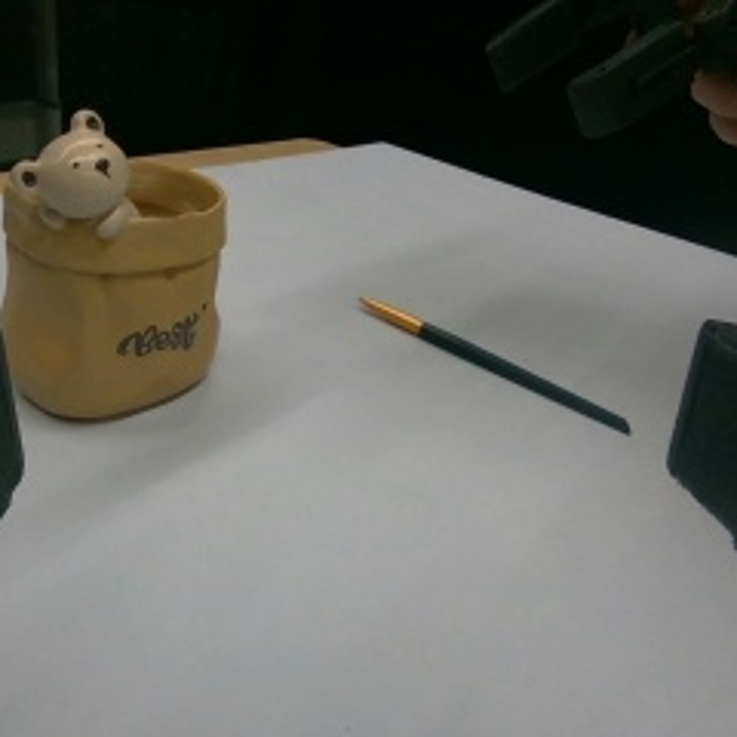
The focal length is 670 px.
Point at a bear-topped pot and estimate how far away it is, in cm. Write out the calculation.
Location: (109, 320)
Opposite edges: (8, 287), (213, 292)
Size in pixels = √((213 − 8)² + (292 − 287)²) = 205 px
Real size ≈ 7.3 cm
Depth = focal length × real size / size in pixels = 670 × 7.3 / 205 = 23.9 cm
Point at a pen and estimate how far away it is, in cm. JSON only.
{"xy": [431, 333], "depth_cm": 34.4}
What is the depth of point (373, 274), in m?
0.414
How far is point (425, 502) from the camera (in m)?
0.238
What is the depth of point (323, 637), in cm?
18.3
